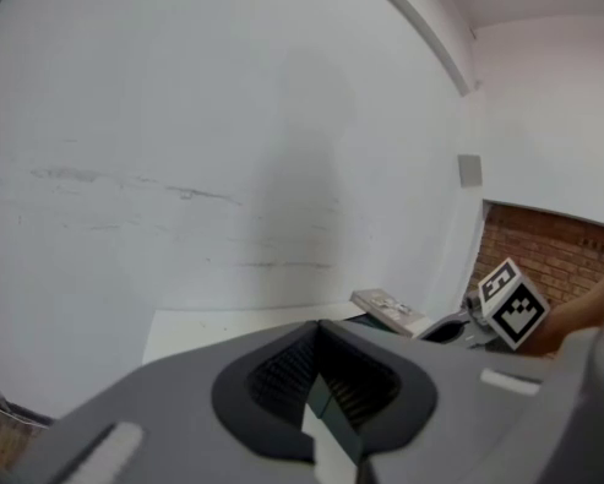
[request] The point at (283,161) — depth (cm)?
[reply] 42.7 cm
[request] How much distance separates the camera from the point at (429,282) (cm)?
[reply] 102.9 cm
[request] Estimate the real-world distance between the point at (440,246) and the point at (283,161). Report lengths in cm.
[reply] 109.2 cm
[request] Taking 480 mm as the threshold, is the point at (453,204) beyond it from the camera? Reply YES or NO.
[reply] YES
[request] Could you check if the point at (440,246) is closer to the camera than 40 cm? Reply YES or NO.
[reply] NO
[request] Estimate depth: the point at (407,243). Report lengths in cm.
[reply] 77.2 cm
